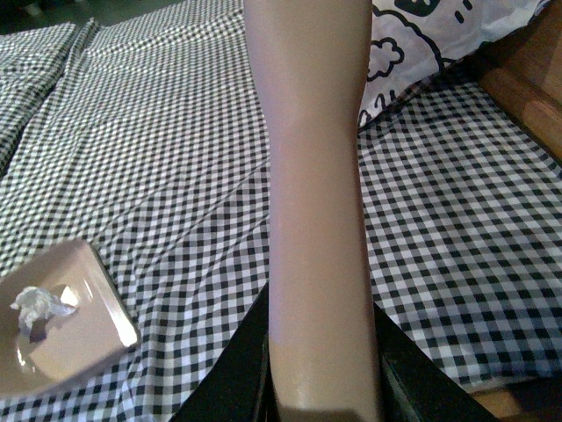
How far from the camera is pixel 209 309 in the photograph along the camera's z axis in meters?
0.46

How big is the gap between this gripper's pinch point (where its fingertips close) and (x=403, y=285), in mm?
346

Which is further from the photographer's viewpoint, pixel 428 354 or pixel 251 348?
pixel 428 354

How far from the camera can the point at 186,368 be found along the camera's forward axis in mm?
418

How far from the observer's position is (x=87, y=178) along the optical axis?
0.72 m

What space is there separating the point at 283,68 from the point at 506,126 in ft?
1.86

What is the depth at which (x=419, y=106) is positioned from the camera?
0.60 metres

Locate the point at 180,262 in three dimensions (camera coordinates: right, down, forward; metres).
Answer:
(-0.148, 0.070, 0.517)

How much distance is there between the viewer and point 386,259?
0.44 metres

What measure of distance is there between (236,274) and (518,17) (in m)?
0.52

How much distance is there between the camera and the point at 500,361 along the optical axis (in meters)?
0.35

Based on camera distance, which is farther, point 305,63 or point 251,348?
point 305,63

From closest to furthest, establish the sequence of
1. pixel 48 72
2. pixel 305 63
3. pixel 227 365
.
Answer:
pixel 227 365 → pixel 305 63 → pixel 48 72

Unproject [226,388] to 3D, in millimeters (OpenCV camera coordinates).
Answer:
(-10, 31, 62)

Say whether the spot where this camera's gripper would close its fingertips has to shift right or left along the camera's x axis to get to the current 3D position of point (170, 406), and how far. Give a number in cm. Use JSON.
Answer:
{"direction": "left", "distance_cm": 13.2}

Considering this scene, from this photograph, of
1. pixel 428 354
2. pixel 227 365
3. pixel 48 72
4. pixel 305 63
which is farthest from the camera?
pixel 48 72

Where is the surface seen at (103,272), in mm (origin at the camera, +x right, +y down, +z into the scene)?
(-270, 88, 529)

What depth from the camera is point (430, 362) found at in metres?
0.07

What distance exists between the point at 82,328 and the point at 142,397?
0.16m

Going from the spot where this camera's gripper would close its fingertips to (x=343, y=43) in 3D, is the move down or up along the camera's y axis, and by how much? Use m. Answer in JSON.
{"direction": "up", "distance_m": 0.070}

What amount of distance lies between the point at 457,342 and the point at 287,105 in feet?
1.20

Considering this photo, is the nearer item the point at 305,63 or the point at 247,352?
the point at 247,352

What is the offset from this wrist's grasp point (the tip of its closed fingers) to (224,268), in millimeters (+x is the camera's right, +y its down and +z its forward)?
(-87, 52, 392)

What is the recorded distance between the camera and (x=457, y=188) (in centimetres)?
47.9

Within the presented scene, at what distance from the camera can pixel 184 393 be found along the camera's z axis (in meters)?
0.40

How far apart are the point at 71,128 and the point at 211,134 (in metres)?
0.41
